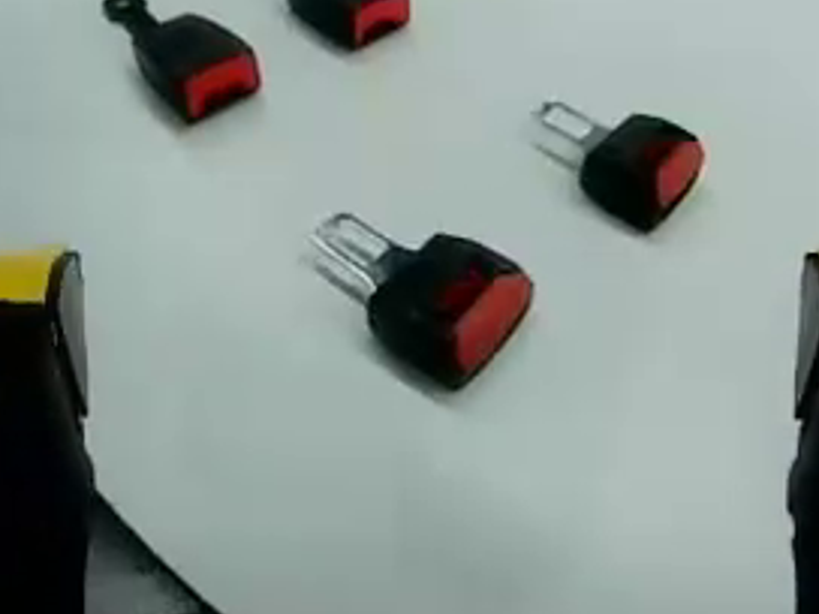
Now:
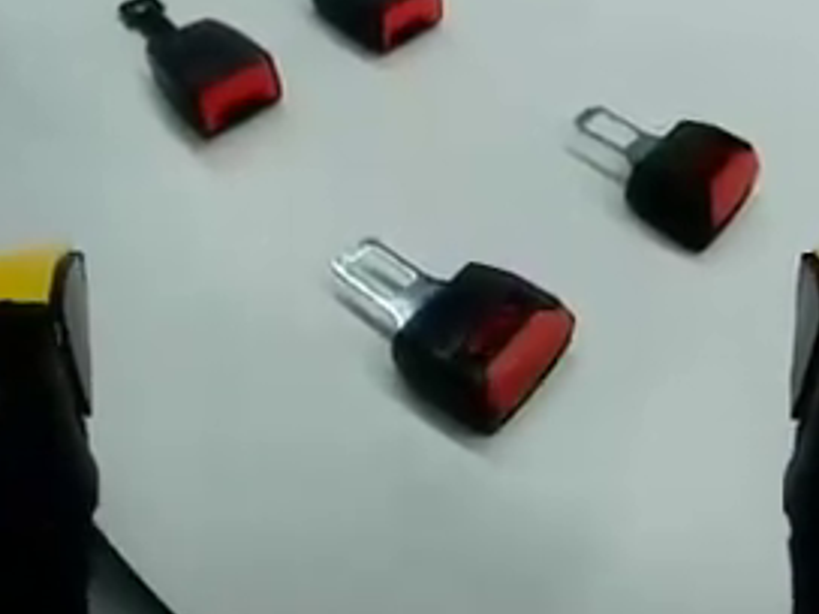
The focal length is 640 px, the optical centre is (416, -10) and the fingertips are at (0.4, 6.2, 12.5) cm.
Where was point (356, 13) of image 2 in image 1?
[330, 13]
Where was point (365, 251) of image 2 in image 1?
[340, 225]
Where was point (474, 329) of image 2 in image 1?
[441, 291]
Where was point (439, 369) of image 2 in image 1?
[410, 328]
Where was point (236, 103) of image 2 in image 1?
[218, 92]
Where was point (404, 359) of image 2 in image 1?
[378, 321]
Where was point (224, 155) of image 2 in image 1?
[206, 139]
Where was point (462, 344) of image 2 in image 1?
[431, 304]
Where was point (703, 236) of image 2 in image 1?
[651, 218]
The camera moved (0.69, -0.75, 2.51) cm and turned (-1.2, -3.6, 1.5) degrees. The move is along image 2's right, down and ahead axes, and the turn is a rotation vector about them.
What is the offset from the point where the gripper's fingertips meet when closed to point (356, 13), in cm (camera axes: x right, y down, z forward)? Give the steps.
In image 1: (330, 13)
Lens distortion: small
Without the rotation = (330, 13) rotated by (1.2, 3.6, -1.5) degrees = (371, 1)
Parallax in x = 371 - 356 = 15 px
Pixels from centre = 371 - 416 = -45 px
Depth = (focal length * move right - pixels from centre * move ahead) / parallax = (640 * 0.69 - (-45) * 2.51) / 15 = (441.6 - (-112.95)) / 15 = 554.55 / 15 = 37.0 cm
Right of the camera = (x - centre x) * depth / focal length = (356 - 416) * 37.0 / 640 = -3.5 cm
Down from the camera = (y - centre y) * depth / focal length = (13 - (-10)) * 37.0 / 640 = 1.3 cm
From the fingertips = (right, down, depth) - fingertips = (-3.5, 1.3, 37.0) - (0.4, 6.2, 12.5) = (-3.9, -4.9, 24.5) cm
Between the fingers? no
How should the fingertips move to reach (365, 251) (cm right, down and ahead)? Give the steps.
In image 1: (340, 225)
Lens distortion: too large to triangulate
Depth by eye ≈ 24.7 cm
Right of the camera ≈ -2.1 cm
Down from the camera ≈ 10.8 cm
From the fingertips = (right, down, depth) - fingertips = (-2.1, 10.8, 24.7) - (0.4, 6.2, 12.5) = (-2.5, 4.6, 12.2) cm
Between the fingers? no
